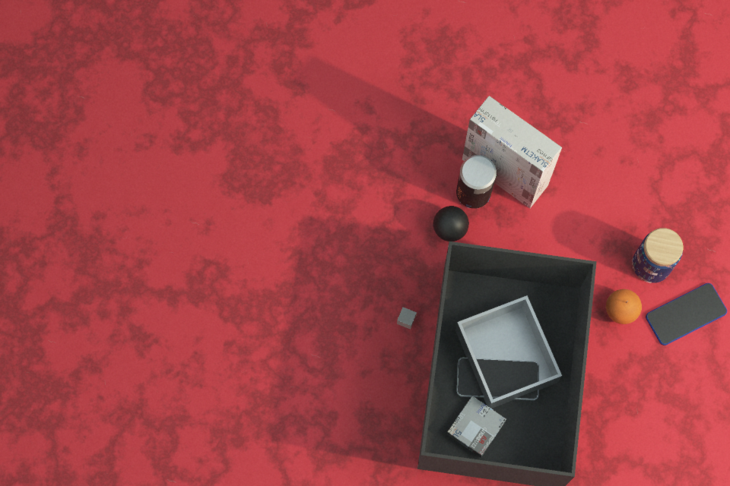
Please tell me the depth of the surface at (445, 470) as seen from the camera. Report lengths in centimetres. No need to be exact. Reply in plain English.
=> I'd estimate 265 cm.
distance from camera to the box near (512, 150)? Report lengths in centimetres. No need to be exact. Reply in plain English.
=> About 264 cm from the camera.
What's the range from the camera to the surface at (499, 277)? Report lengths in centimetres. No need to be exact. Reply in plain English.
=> That's 279 cm.
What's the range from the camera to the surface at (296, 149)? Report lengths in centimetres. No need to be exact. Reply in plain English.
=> Close to 286 cm.
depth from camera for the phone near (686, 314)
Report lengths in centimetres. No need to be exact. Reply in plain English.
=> 276 cm, roughly.
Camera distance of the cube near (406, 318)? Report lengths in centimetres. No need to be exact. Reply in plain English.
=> The cube near (406, 318) sits about 274 cm away.
